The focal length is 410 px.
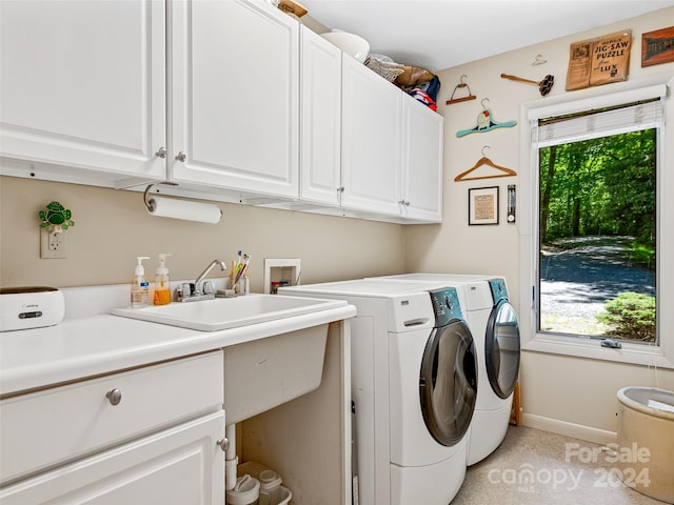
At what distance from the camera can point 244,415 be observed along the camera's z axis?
4.04 feet

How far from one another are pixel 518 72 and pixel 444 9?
2.62 feet

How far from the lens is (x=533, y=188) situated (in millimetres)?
2748

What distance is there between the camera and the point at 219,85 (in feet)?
4.74

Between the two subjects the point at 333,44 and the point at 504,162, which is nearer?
the point at 333,44

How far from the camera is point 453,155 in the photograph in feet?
9.95

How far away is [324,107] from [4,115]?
4.11 feet

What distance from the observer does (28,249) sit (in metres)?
1.26

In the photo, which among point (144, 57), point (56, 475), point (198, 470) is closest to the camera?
point (56, 475)

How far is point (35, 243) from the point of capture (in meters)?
1.27

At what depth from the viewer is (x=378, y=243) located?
298 centimetres

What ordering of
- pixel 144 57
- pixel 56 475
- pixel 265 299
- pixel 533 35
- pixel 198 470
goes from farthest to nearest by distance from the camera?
pixel 533 35
pixel 265 299
pixel 144 57
pixel 198 470
pixel 56 475

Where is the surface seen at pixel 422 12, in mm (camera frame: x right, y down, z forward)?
(480, -1347, 2287)

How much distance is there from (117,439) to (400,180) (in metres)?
2.03

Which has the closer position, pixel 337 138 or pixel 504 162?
pixel 337 138

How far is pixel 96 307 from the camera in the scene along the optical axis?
1.40 metres

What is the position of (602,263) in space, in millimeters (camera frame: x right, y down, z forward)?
(1681, 70, 2584)

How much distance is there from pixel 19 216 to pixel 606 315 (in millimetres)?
3017

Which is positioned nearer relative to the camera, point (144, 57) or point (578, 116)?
point (144, 57)

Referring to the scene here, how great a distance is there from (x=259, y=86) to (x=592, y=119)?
213 centimetres

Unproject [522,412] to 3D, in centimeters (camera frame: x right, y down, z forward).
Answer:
(125, 108, 274)

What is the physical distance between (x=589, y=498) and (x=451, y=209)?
1.89 meters

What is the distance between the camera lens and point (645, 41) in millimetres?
2342
